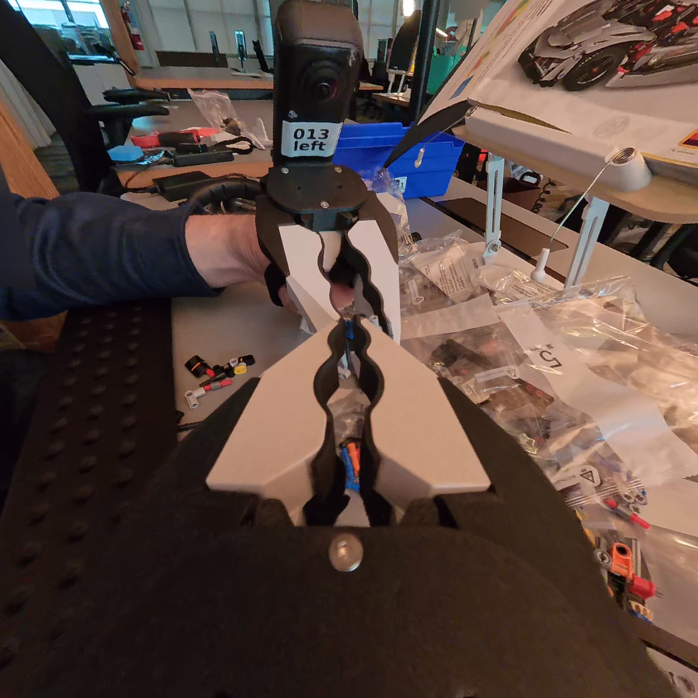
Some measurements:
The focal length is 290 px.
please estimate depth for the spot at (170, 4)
461.6 centimeters

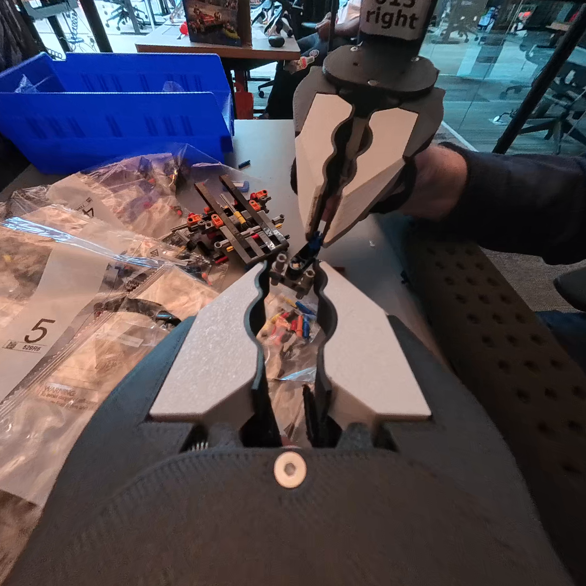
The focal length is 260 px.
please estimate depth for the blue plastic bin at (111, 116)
32.7 centimeters

